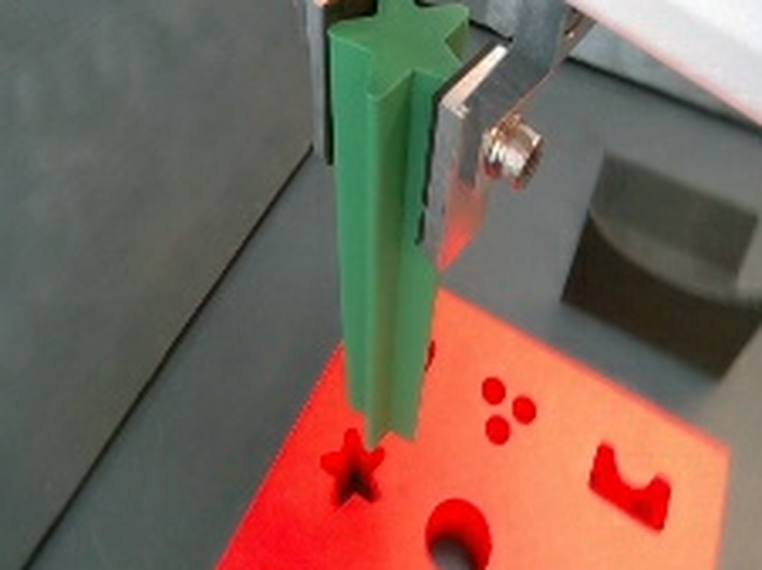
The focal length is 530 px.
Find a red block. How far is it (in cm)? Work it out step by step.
Position in the image: (547, 541)
Opposite edges: (254, 504), (723, 504)
Size in pixels = 723 - 254 = 469 px
True size ≈ 26.3 cm
Distance from the camera = focal length * true size / size in pixels = 530 * 26.3 / 469 = 29.7 cm
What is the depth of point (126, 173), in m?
0.389
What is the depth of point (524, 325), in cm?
40.8
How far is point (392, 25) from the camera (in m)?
0.139
